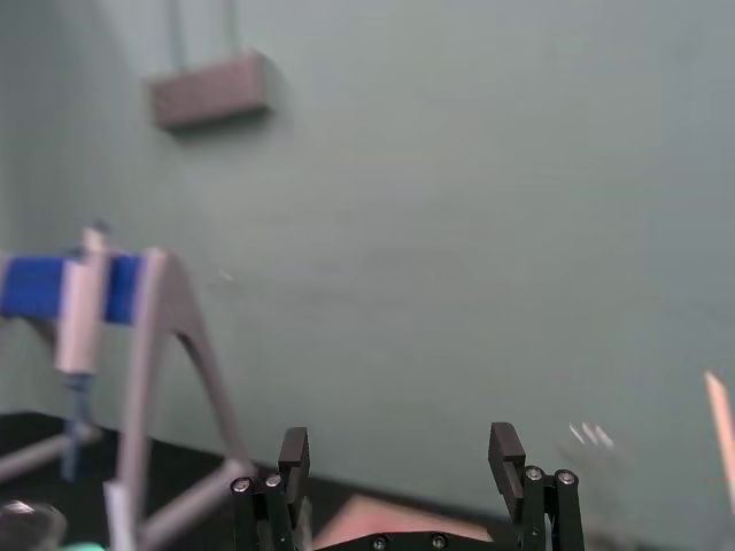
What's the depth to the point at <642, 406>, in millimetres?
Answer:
The point at <642, 406> lies at roughly 597 millimetres from the camera.
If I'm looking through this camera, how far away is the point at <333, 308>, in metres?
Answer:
The point at <333, 308> sits 0.790 metres from the camera.
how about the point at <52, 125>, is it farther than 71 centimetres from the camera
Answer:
yes
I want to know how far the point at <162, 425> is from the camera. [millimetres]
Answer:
The depth of the point at <162, 425> is 1049 millimetres.
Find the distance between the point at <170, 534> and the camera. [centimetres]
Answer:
The range from the camera to the point at <170, 534> is 42.9 centimetres.
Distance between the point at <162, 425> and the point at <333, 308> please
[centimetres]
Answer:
The distance of the point at <162, 425> from the point at <333, 308> is about 57.4 centimetres.
